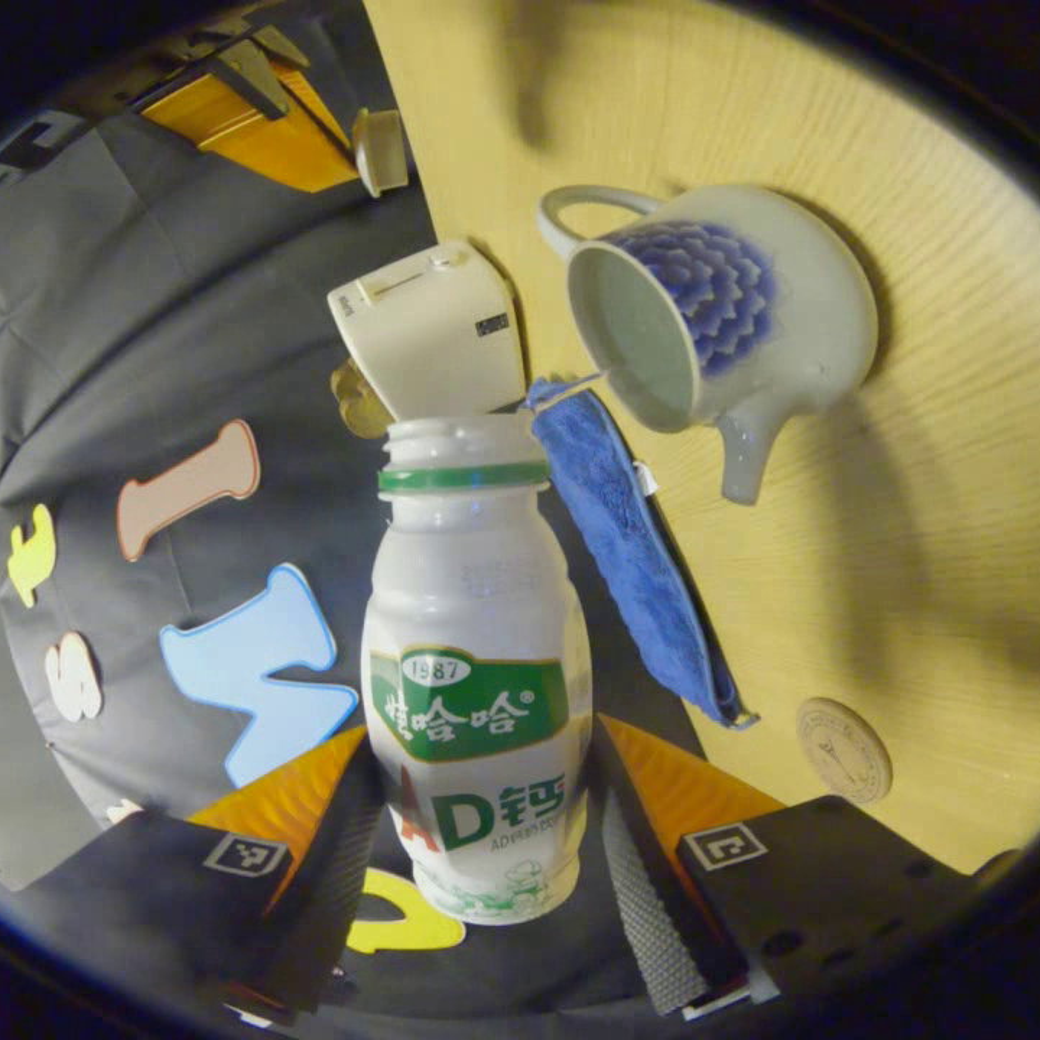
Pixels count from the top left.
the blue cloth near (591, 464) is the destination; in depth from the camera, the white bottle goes farther
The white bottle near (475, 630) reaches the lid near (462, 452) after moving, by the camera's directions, 0.3 cm to the left, 4.2 cm up and 0.3 cm forward.
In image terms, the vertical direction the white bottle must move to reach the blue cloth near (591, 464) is up.
